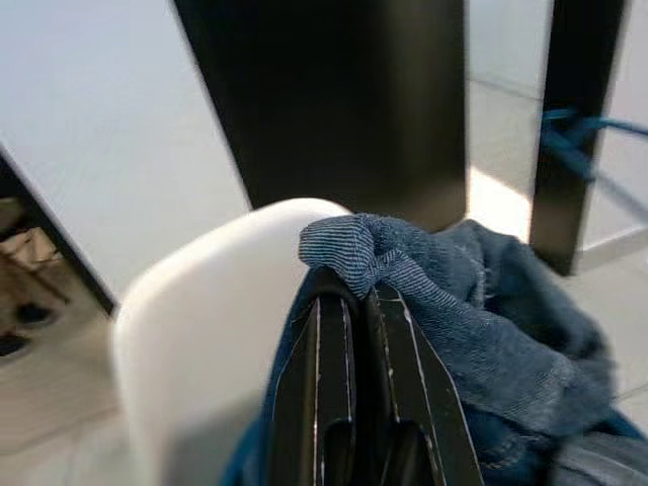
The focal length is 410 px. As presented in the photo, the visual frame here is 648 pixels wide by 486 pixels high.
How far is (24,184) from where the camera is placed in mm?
744

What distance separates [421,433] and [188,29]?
0.804 metres

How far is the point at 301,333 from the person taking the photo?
0.271 ft

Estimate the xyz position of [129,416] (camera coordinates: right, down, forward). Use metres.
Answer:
(-0.170, 0.150, 0.357)

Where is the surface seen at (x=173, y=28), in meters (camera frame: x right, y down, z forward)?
(-0.259, -0.364, 0.698)

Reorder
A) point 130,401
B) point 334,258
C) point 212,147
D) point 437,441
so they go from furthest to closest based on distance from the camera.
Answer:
point 212,147 → point 130,401 → point 334,258 → point 437,441

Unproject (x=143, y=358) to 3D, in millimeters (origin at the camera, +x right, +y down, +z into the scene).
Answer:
(-162, 102, 366)

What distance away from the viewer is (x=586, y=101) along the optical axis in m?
0.949

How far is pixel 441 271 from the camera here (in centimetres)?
12.2

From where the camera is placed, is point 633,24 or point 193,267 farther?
point 633,24

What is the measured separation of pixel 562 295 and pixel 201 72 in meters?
0.751

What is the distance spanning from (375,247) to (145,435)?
35.6 cm

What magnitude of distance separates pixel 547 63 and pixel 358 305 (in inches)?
45.90

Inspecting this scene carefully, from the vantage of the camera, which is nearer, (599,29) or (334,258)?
(334,258)

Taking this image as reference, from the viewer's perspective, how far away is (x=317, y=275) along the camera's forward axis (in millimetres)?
95

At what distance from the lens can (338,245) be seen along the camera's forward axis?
9.8cm

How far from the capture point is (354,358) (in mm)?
85

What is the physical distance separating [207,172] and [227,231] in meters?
0.447

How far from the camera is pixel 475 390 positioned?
11.9 centimetres

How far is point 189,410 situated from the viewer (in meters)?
0.388

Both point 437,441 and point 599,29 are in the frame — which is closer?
point 437,441

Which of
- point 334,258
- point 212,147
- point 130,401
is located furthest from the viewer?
point 212,147

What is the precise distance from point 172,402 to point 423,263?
0.340 metres
